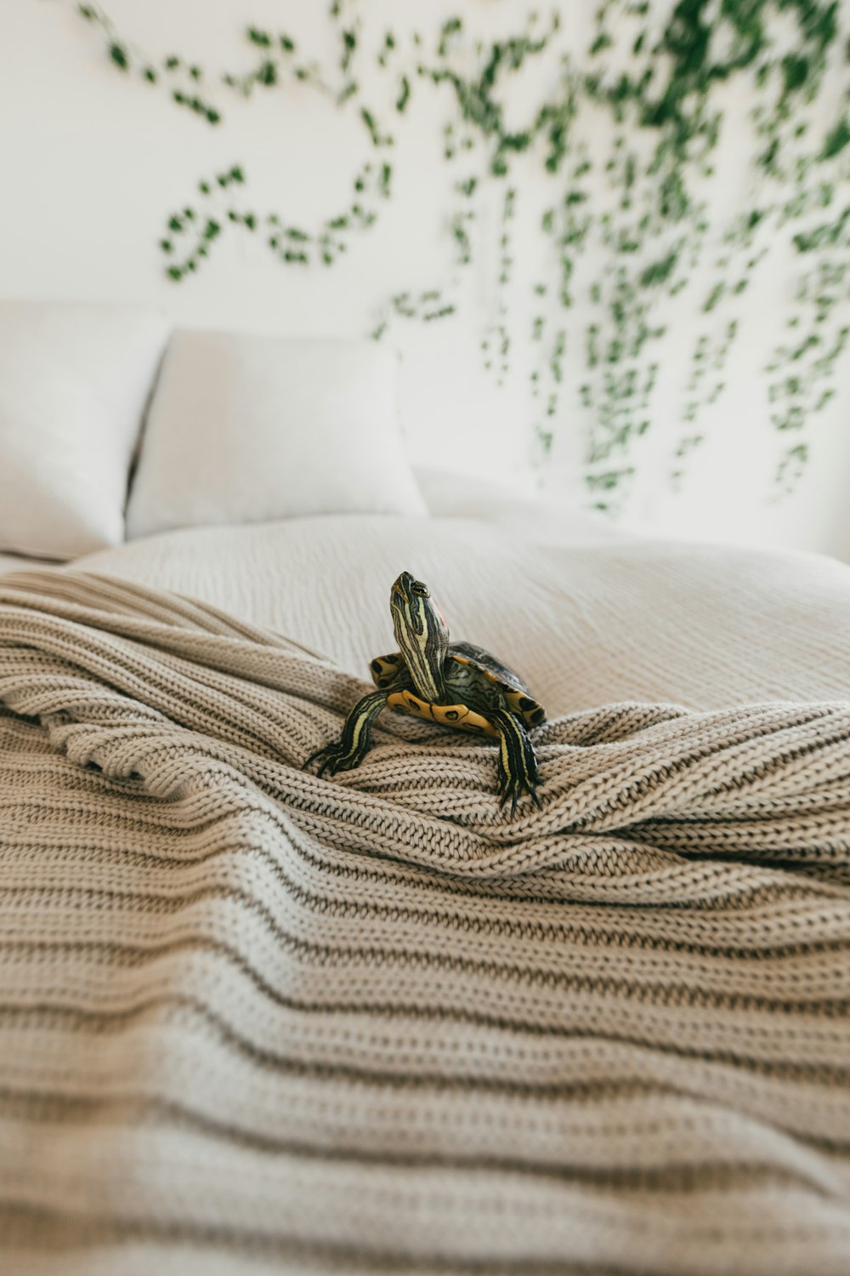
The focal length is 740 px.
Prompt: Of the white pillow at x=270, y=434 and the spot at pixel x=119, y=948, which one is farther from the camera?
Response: The white pillow at x=270, y=434 is more distant.

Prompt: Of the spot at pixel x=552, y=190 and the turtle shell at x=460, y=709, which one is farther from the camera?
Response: The spot at pixel x=552, y=190 is more distant.

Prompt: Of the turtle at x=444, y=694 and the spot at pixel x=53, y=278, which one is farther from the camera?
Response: The spot at pixel x=53, y=278 is more distant.

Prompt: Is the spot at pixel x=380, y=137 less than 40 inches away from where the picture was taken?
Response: no

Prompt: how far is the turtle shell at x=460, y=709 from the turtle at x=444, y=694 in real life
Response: About 0.025 meters apart.

